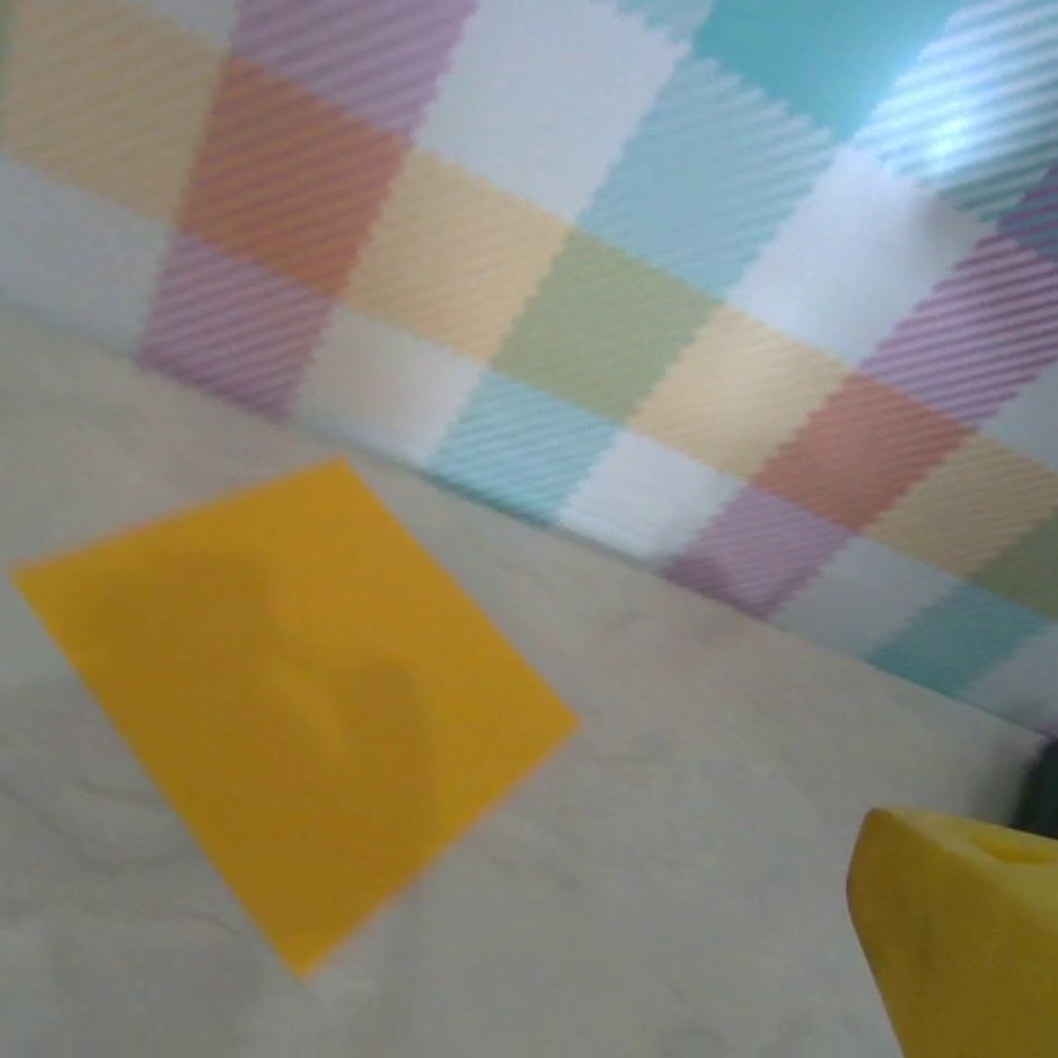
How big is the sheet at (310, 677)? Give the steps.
Real size: about 19.1 cm
Edge pixels: (190, 512), (438, 852)
Apparent size = sqrt((438 - 190)^2 + (852 - 512)^2) = 421 px
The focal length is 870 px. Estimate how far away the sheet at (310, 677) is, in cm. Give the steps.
Depth = focal length * real size / apparent size = 870 * 19.1 / 421 = 39.5 cm
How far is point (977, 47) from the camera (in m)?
0.353
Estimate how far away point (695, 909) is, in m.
0.389
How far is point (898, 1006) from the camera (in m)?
0.086
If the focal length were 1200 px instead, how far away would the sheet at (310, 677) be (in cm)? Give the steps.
Depth = focal length * real size / apparent size = 1200 * 19.1 / 421 = 54.4 cm
